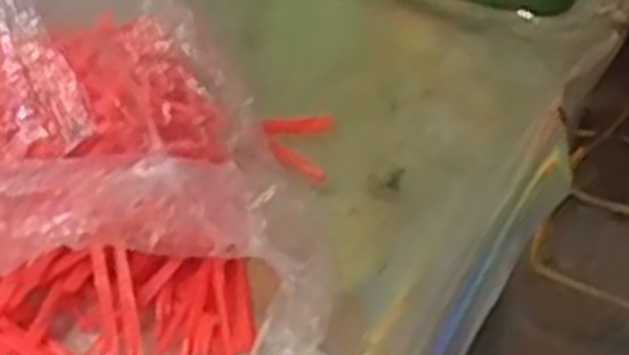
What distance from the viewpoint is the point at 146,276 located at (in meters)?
0.438

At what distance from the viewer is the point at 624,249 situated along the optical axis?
1307 millimetres

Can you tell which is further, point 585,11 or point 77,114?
point 585,11

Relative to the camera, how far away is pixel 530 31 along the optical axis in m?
0.613

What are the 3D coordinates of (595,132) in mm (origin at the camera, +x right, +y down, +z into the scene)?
(333, -53, 1345)

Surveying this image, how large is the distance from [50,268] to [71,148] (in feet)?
0.168

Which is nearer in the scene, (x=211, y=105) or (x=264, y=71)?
(x=211, y=105)

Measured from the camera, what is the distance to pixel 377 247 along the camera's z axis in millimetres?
486

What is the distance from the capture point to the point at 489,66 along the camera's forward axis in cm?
57.8

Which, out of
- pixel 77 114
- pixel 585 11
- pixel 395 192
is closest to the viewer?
pixel 77 114

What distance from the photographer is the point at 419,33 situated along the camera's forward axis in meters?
0.600

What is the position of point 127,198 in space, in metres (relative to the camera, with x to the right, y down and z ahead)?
(-0.066, 0.007, 0.391)

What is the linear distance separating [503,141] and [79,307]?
0.220 m

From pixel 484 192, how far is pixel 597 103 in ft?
2.858

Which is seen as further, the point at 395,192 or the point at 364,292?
the point at 395,192

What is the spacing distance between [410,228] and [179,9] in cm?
14.2

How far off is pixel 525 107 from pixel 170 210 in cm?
23.0

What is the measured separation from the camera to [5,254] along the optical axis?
1.293ft

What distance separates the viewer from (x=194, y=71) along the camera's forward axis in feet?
1.463

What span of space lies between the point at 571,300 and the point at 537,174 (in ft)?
2.174

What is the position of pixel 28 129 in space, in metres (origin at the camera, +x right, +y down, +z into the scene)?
(-0.107, -0.018, 0.407)

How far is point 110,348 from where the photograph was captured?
42.1 centimetres

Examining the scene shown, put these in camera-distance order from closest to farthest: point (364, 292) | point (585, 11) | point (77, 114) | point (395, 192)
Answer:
point (77, 114) → point (364, 292) → point (395, 192) → point (585, 11)
